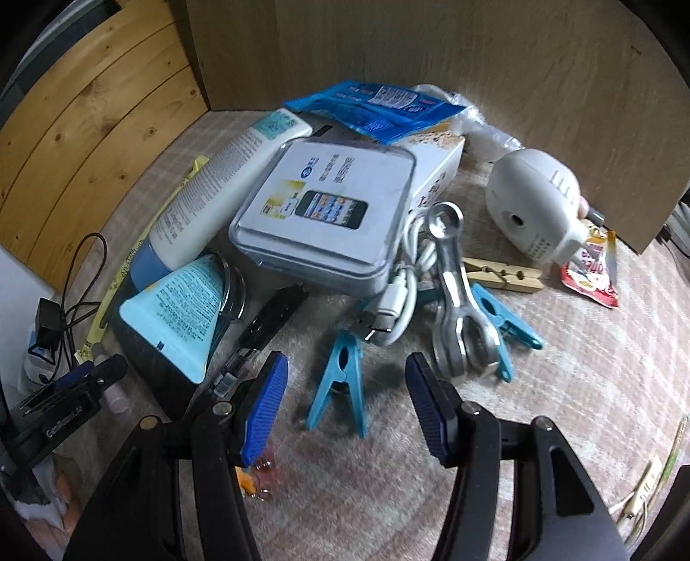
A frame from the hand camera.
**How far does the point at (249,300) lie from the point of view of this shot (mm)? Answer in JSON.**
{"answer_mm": 160}

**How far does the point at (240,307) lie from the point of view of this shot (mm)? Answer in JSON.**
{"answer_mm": 151}

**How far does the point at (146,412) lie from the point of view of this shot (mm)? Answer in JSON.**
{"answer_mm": 141}

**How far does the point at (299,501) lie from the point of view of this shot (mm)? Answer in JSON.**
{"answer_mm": 109}

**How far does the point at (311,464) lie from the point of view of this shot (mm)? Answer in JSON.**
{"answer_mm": 117}

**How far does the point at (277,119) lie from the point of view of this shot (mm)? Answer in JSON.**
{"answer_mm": 129}

